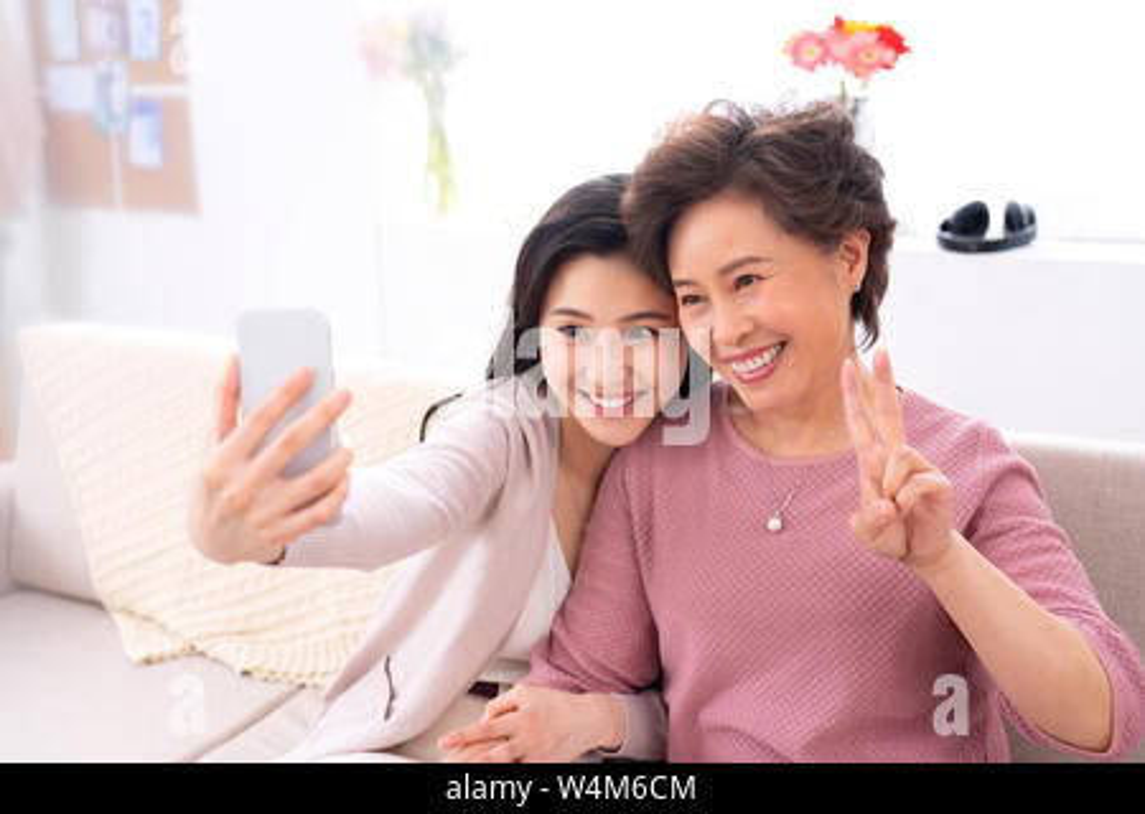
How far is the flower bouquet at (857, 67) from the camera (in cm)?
249.2
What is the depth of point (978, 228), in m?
2.391
